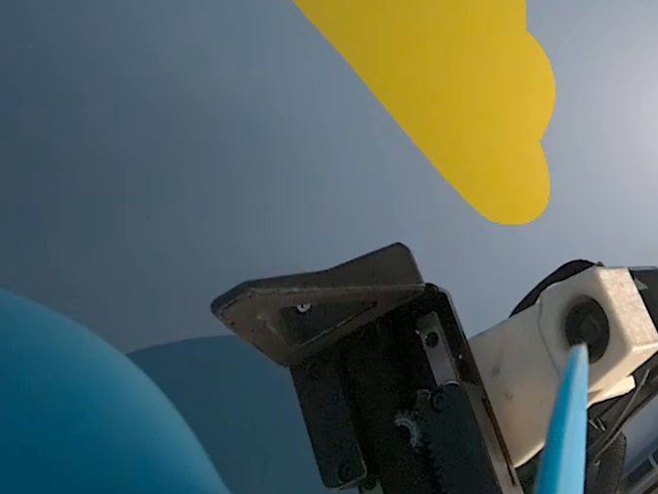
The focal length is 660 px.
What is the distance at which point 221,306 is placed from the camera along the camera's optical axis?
0.735 feet

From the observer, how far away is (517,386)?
242 millimetres

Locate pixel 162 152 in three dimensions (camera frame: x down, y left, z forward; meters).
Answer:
(-0.077, 0.135, 0.667)

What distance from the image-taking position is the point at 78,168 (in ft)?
2.234

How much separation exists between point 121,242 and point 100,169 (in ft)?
0.215

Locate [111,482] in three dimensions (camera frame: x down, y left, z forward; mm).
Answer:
(33, 30, 112)

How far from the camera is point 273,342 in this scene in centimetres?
24.3

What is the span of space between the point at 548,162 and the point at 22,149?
0.471m

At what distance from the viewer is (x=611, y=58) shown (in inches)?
23.05

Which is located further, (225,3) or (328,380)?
(225,3)

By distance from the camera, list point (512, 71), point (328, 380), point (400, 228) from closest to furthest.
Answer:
point (328, 380) → point (512, 71) → point (400, 228)

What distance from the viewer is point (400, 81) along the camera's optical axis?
2.029ft

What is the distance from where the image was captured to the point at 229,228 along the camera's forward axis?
0.686m

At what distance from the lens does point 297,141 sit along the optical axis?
648 mm

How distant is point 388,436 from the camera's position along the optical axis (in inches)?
10.12

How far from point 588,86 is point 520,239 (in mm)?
157

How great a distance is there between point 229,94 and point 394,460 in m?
0.448

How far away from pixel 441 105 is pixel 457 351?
0.408 m

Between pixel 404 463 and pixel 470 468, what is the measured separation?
2.8 centimetres

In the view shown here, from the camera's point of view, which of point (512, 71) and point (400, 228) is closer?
point (512, 71)

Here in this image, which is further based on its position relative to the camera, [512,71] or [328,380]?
[512,71]

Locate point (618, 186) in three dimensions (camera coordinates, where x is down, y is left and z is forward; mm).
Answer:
(-55, -295, 626)

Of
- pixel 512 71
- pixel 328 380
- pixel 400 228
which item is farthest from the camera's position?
pixel 400 228
